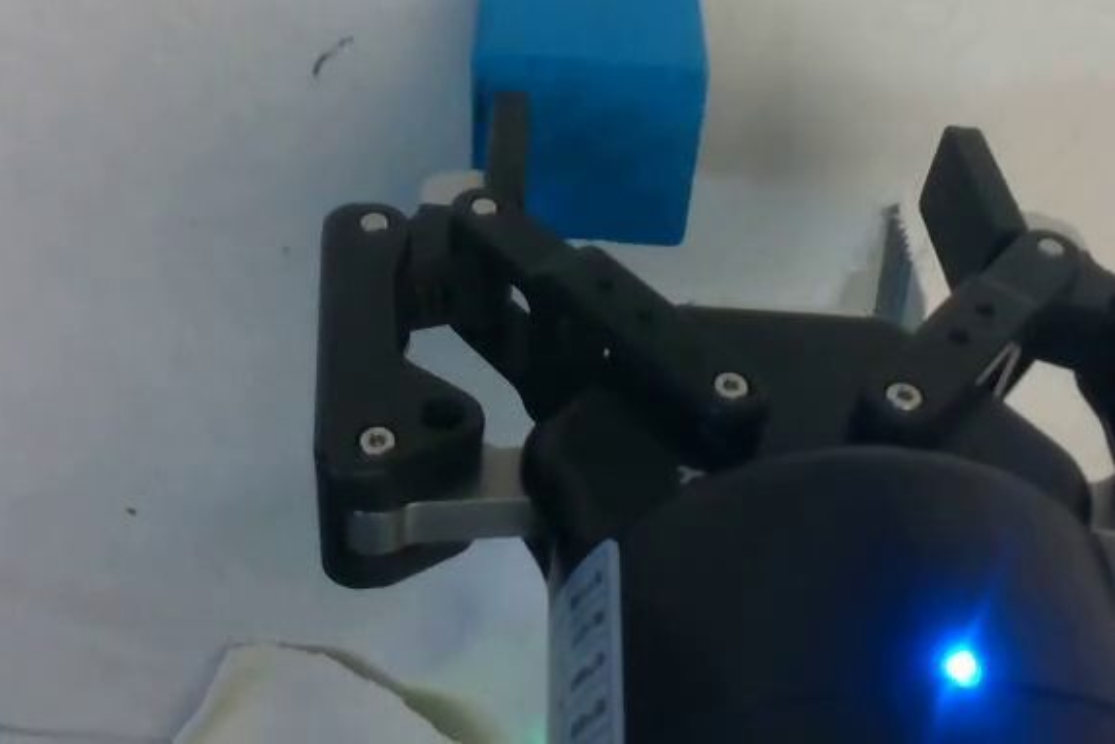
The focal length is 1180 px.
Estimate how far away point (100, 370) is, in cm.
37.8
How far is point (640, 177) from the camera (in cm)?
25.7
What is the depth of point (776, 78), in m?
0.299
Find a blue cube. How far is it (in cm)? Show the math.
Location: (589, 26)
Edges: (475, 82), (703, 99)
Apparent size = √((703 - 475)² + (99 - 82)²) = 229 px
Real size ≈ 4.7 cm
Depth = focal length · real size / apparent size = 1180 · 4.7 / 229 = 24.2 cm
